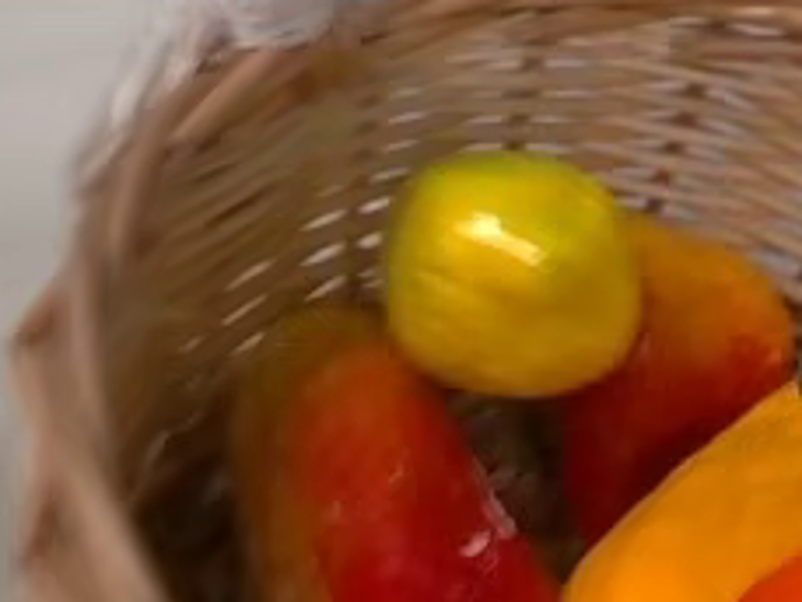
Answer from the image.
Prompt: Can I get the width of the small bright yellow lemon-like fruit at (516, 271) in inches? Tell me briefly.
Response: Around 1.9in, I'd say.

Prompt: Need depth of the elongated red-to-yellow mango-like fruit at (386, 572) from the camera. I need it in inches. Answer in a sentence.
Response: The camera is 8.5in from the elongated red-to-yellow mango-like fruit at (386, 572).

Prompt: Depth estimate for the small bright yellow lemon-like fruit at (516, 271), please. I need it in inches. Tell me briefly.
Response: 9.8in, roughly.

